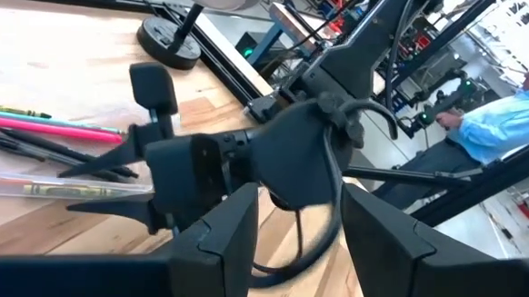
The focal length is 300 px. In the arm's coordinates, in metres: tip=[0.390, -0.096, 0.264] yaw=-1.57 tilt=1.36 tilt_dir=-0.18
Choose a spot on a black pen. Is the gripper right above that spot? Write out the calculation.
Black pen: at (6, 144)
Spot straight below the gripper: below the image
Gap right in the image ~ -0.158 m
Gap up in the image ~ 0.163 m
Image right, in the arm's axes = (cos(yaw), sin(yaw)) = (cos(-1.57), sin(-1.57)) = (0.001, -1.000)
Image up, in the arm's axes = (-sin(yaw), cos(yaw)) = (1.000, 0.001)
Move = gap right * image right + gap up * image up = -0.158 * (0.001, -1.000) + 0.163 * (1.000, 0.001) = (0.163, 0.158) m
Goal = tip + move = (0.390, -0.096) + (0.163, 0.158) = (0.553, 0.062) m
Length of the move = sqrt(0.163**2 + 0.158**2) = 0.227 m
Lined up (within 0.02 m)? 0.227 >= 0.02, so no
